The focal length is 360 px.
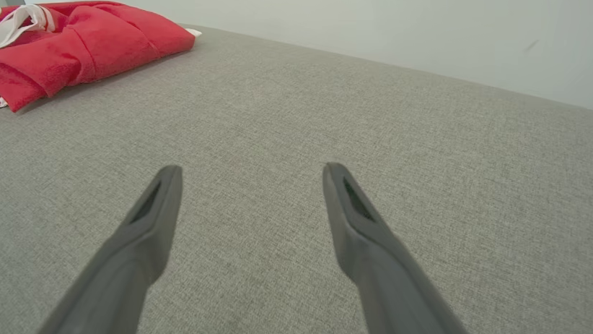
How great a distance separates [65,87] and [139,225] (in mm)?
363

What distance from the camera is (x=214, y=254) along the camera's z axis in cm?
19.6

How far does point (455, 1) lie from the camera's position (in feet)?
1.649

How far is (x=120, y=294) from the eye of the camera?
69mm

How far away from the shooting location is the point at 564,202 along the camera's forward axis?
0.720 ft

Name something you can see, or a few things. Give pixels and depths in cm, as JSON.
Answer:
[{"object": "garment", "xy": [84, 48], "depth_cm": 33.0}]

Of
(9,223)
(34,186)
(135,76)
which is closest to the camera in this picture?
(9,223)

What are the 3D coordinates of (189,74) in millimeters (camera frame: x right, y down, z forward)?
(-114, -98, 367)

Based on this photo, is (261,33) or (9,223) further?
(261,33)

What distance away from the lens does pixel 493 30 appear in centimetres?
49.7

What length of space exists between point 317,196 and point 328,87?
0.148m

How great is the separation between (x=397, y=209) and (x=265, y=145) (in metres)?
0.105

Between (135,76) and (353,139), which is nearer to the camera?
(353,139)

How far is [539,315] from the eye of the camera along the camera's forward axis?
0.168 m

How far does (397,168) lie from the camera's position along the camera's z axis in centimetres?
24.2

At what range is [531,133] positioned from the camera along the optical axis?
0.278m

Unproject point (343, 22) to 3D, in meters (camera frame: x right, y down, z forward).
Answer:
(0.077, -0.243, 0.599)

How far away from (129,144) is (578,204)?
1.008 feet
